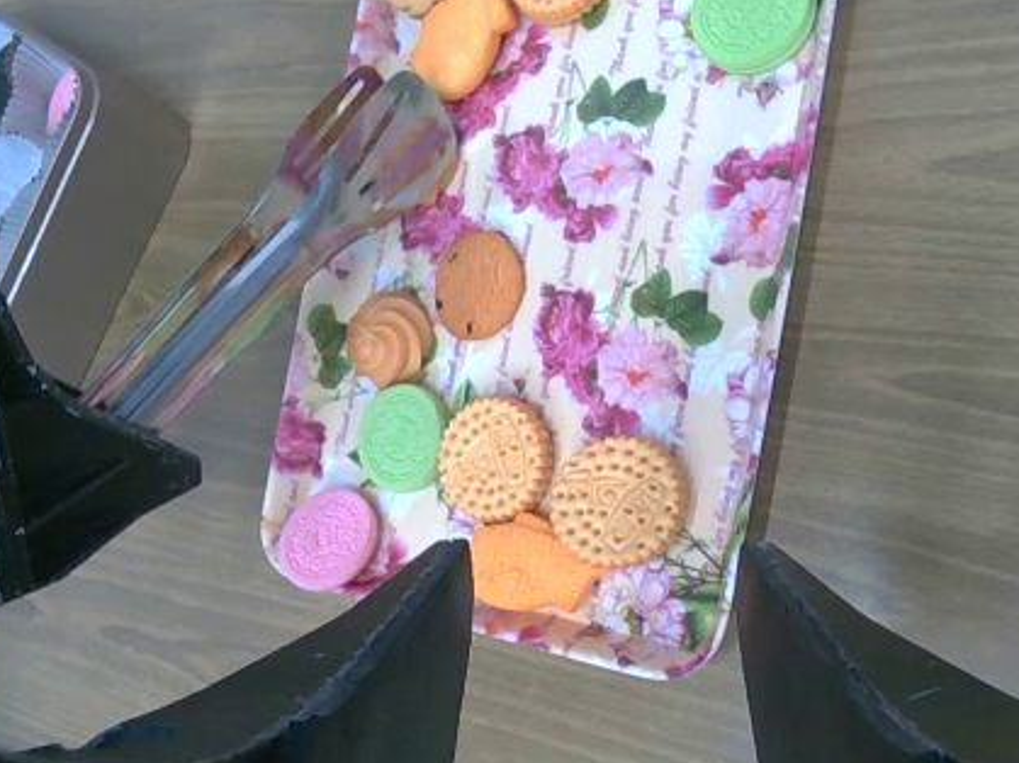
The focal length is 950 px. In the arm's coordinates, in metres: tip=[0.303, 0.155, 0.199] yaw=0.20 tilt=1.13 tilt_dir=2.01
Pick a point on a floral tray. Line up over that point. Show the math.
Floral tray: pixel (643, 176)
Where the gripper would land: (852, 608)
Error right in the image ≈ -0.066 m
Error up in the image ≈ 0.159 m
Image right, in the arm's axes = (cos(yaw), sin(yaw)) = (cos(0.20), sin(0.20)) = (0.980, 0.199)
Image up, in the arm's axes = (-sin(yaw), cos(yaw)) = (-0.199, 0.980)
Move = error right * image right + error up * image up = -0.066 * (0.980, 0.199) + 0.159 * (-0.199, 0.980) = (-0.096, 0.143) m
Target = tip + move = (0.303, 0.155) + (-0.096, 0.143) = (0.207, 0.298) m
Length of the move = sqrt((-0.096)^2 + 0.143^2) = 0.172 m
Lined up before moving (within 0.02 m)? 0.172 >= 0.02, so no
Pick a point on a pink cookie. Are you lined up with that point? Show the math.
Pink cookie: pixel (329, 540)
Where the gripper would land: (852, 608)
Error right in the image ≈ -0.206 m
Error up in the image ≈ 0.031 m
Image right, in the arm's axes = (cos(yaw), sin(yaw)) = (cos(0.20), sin(0.20)) = (0.980, 0.199)
Image up, in the arm's axes = (-sin(yaw), cos(yaw)) = (-0.199, 0.980)
Move = error right * image right + error up * image up = -0.206 * (0.980, 0.199) + 0.031 * (-0.199, 0.980) = (-0.208, -0.011) m
Target = tip + move = (0.303, 0.155) + (-0.208, -0.011) = (0.095, 0.144) m
Length of the move = sqrt((-0.208)^2 + (-0.011)^2) = 0.208 m
Lined up (within 0.02 m)? 0.208 >= 0.02, so no
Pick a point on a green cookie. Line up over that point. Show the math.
Green cookie: pixel (755, 6)
Where the gripper would land: (852, 608)
Error right in the image ≈ -0.018 m
Error up in the image ≈ 0.209 m
Image right, in the arm's axes = (cos(yaw), sin(yaw)) = (cos(0.20), sin(0.20)) = (0.980, 0.199)
Image up, in the arm's axes = (-sin(yaw), cos(yaw)) = (-0.199, 0.980)
Move = error right * image right + error up * image up = -0.018 * (0.980, 0.199) + 0.209 * (-0.199, 0.980) = (-0.059, 0.201) m
Target = tip + move = (0.303, 0.155) + (-0.059, 0.201) = (0.244, 0.356) m
Length of the move = sqrt((-0.059)^2 + 0.201^2) = 0.209 m
Lined up before moving (within 0.02 m)? 0.209 >= 0.02, so no
